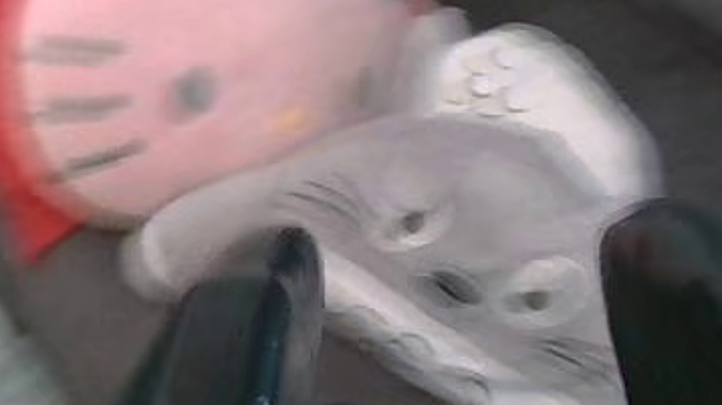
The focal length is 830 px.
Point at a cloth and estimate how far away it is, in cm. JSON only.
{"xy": [212, 19], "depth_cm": 73.7}
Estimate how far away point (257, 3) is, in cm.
75.8
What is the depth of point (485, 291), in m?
0.678
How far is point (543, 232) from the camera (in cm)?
66.1
